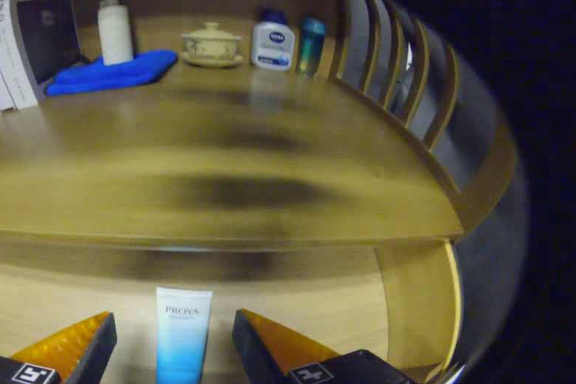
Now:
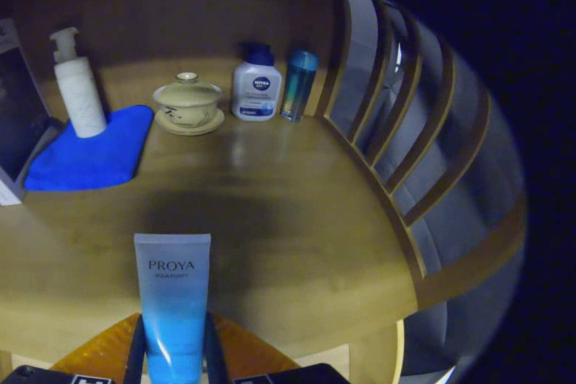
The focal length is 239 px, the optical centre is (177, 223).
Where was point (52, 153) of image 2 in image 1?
[79, 69]
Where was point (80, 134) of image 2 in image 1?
[107, 61]
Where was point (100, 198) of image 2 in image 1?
[119, 94]
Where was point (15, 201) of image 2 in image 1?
[32, 103]
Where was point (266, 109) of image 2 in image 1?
[282, 60]
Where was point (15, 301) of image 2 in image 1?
out of view
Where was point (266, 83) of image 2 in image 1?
[281, 38]
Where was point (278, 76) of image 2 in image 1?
[291, 34]
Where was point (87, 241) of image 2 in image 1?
[97, 115]
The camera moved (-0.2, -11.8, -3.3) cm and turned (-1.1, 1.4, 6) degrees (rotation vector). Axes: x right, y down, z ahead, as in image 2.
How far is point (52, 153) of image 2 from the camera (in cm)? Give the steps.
Match in image 1: (79, 69)
Lens distortion: too large to triangulate
Depth by eye ≈ 25.2 cm
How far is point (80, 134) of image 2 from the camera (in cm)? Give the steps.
Match in image 1: (107, 61)
Lens distortion: too large to triangulate
Depth by eye ≈ 27.6 cm
